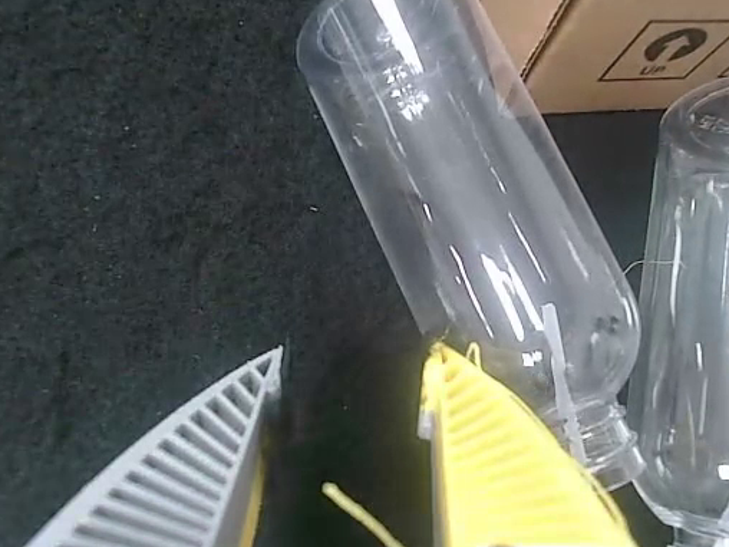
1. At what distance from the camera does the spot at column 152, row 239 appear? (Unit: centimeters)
17.1cm
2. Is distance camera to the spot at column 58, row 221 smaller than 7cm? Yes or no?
No
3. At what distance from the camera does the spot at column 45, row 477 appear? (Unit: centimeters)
15.5cm
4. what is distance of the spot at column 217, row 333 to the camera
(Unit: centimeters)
16.9cm
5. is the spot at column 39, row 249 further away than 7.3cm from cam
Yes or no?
Yes
